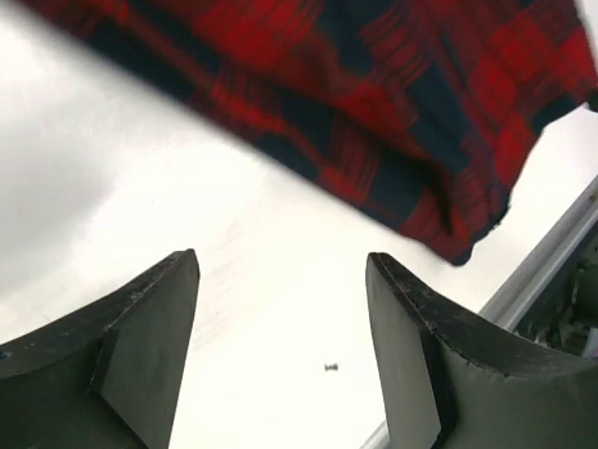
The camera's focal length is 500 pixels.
[request] At what distance from the camera does the spot at (67, 340) appear, in mm? A rough figure will do.
[reply] About 84 millimeters.
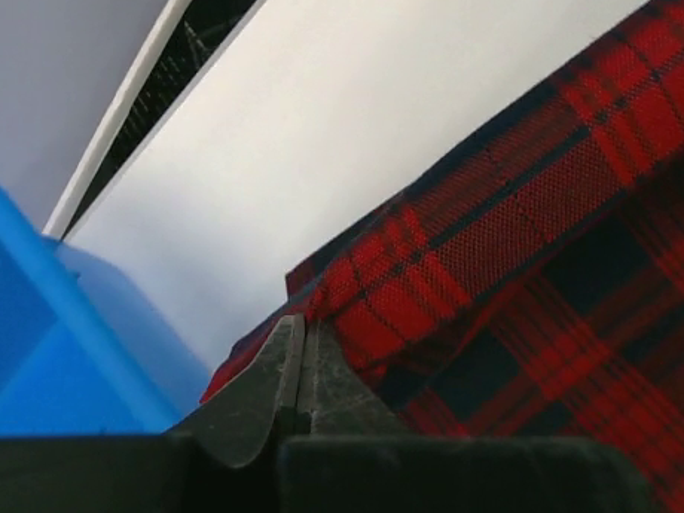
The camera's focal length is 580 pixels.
[request] At what distance from the camera does the spot at (598, 3) appear, in mm? A rough figure will do.
[reply] About 339 millimeters.
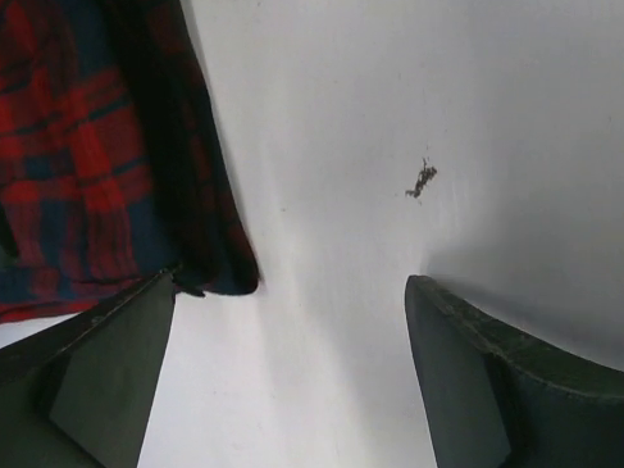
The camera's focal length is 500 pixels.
[request] At what distance from the camera does the spot at (504, 13) appear, in mm? A rough figure will do.
[reply] About 117 millimeters.
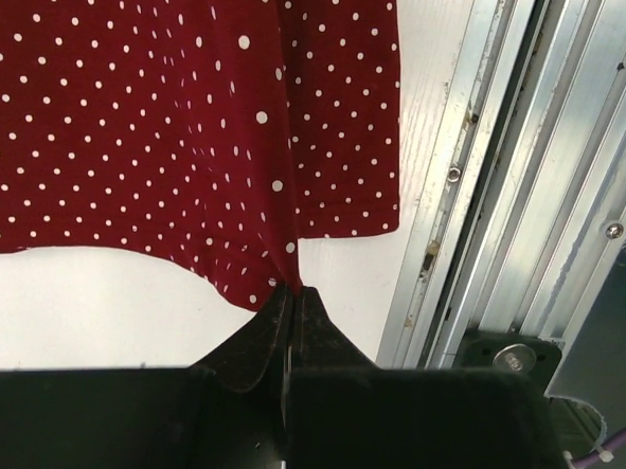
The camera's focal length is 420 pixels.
[request] At what distance from the camera does the spot at (588, 35) appear, in mm? A rough figure will do.
[reply] About 213 millimeters.
